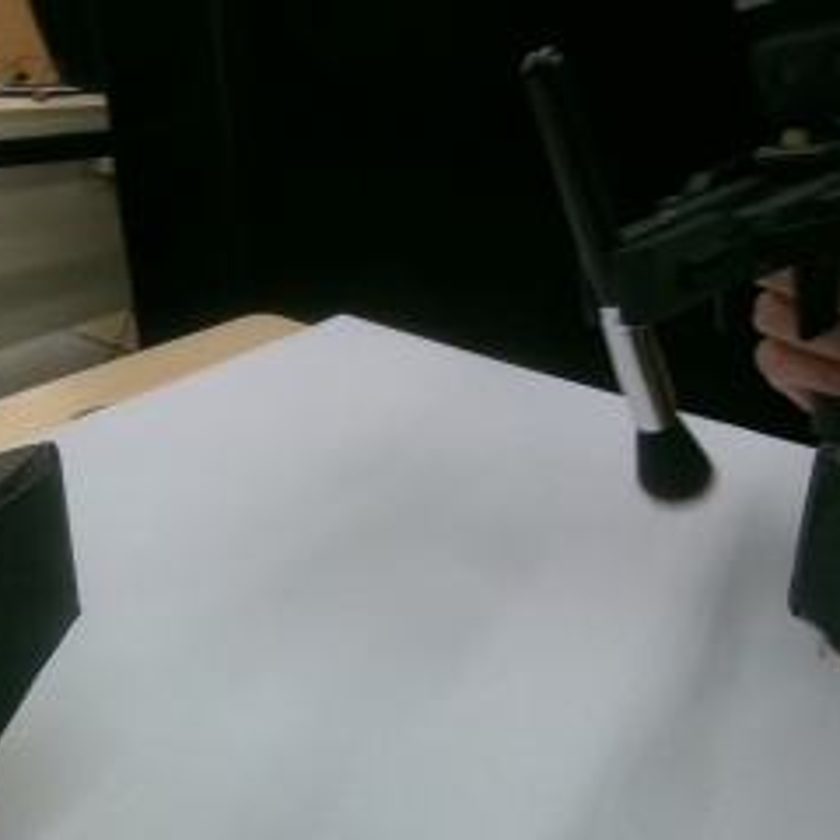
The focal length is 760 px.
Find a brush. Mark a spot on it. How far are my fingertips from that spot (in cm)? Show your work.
Where the fingertips would meet: pixel (418, 471), depth ≈ 11.4 cm
Brush: pixel (677, 470), depth ≈ 23.9 cm
Ahead = object depth − fingertip depth = 23.9 − 11.4 = 12.5 cm
Right of the fingertips ≈ 9.2 cm
Down from the fingertips ≈ 0.8 cm
Straight-line distance = √(ahead² + right² + down²) = √(12.5² + 9.2² + 0.8²) = 15.5 cm
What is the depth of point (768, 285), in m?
0.272
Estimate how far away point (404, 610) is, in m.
0.341
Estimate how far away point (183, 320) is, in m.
1.566
